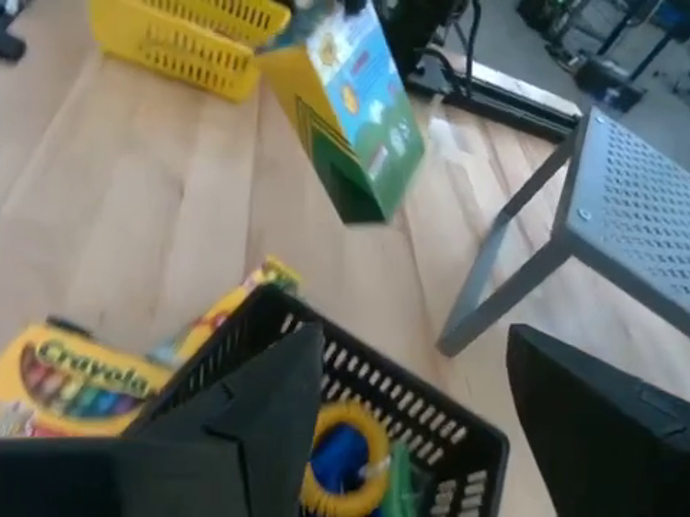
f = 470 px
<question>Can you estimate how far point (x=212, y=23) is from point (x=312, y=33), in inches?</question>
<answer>approx. 13.6 inches</answer>
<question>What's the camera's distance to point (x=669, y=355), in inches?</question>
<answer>approx. 17.2 inches</answer>
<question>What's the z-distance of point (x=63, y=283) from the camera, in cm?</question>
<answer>approx. 26.8 centimeters</answer>
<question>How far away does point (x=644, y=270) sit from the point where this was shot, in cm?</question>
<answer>approx. 23.9 centimeters</answer>
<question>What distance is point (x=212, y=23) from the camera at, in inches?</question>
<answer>approx. 18.9 inches</answer>
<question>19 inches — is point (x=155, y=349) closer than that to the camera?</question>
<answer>yes</answer>
